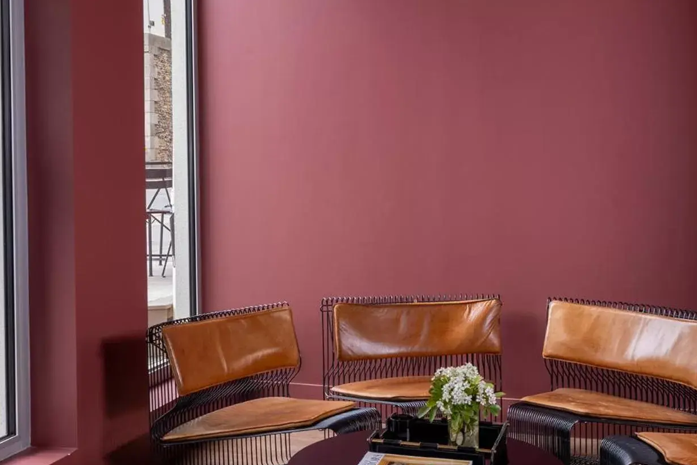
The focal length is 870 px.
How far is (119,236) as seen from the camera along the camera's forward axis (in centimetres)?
385

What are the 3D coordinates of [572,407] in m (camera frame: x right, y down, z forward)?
(0.93, 0.72, 3.62)

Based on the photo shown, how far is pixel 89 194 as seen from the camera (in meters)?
3.60

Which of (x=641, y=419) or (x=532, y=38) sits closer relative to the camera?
(x=641, y=419)

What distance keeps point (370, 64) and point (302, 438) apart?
2029mm

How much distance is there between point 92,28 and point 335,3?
61.1 inches

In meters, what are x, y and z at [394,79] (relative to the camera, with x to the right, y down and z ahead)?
(0.25, -0.83, 4.68)

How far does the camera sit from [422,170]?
4682 millimetres

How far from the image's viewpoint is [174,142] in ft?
15.8

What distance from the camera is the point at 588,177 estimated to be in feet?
14.6

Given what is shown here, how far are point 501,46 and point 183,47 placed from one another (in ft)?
5.84

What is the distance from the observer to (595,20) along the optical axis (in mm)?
4388

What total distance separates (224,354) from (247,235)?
1.15 meters

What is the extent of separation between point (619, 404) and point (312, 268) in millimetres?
1841

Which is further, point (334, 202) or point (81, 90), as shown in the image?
point (334, 202)

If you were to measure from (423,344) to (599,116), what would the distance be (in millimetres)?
1472

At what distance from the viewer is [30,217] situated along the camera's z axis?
11.5 feet

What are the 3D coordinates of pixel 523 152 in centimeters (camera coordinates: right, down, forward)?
(92, -42, 453)

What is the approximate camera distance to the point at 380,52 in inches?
184

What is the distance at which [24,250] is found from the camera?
350cm

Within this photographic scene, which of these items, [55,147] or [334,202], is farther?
[334,202]
